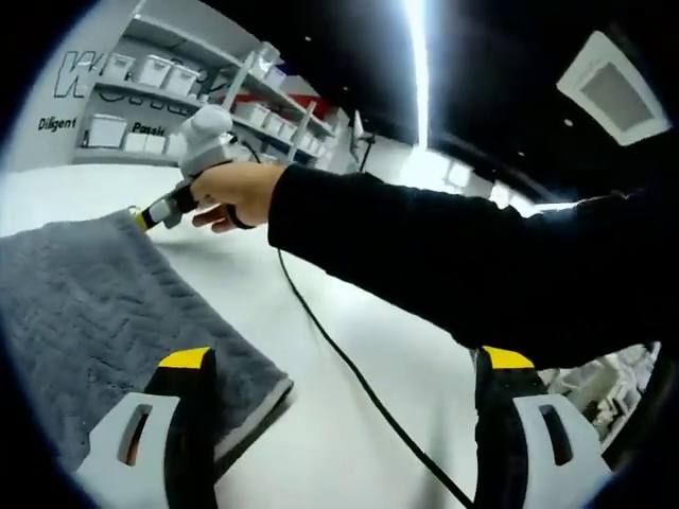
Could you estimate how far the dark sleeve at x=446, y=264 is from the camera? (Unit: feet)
0.5 ft
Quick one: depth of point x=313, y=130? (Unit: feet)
13.4 ft
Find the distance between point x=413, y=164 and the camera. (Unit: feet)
17.4 ft
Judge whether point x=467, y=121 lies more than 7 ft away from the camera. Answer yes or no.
yes
